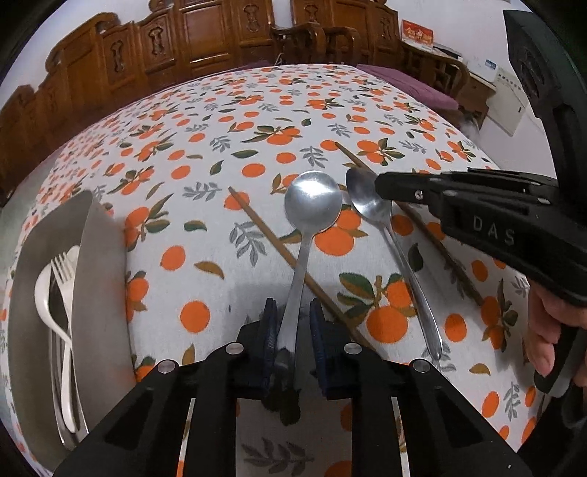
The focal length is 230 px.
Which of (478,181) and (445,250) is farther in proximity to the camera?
(445,250)

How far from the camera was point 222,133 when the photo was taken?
0.24 metres

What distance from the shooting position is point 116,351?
0.09m

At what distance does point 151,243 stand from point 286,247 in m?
0.11

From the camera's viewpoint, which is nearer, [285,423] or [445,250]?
[285,423]

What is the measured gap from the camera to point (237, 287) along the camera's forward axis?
137 mm

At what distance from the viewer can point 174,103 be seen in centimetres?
32.3

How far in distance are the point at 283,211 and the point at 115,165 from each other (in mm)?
256

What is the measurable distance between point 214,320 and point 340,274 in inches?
3.29

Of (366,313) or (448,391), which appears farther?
(366,313)

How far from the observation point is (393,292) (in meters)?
0.14

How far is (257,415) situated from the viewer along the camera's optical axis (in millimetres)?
96

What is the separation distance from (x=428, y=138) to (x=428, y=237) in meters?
0.19

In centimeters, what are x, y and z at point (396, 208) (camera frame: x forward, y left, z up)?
(17.3, -8.6, 3.4)

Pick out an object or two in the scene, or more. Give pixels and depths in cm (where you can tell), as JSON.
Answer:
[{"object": "fork", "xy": [61, 264]}, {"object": "metal tray", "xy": [99, 294]}, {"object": "large metal spoon", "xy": [312, 209], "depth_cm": 16.2}, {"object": "smaller spoon", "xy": [371, 202], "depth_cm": 15.5}, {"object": "white plastic spoon", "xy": [44, 290]}]

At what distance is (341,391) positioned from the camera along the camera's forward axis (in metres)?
0.06

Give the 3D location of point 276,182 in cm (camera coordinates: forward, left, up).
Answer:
(18.7, 1.4, 5.8)

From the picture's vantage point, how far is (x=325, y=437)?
8.9 cm
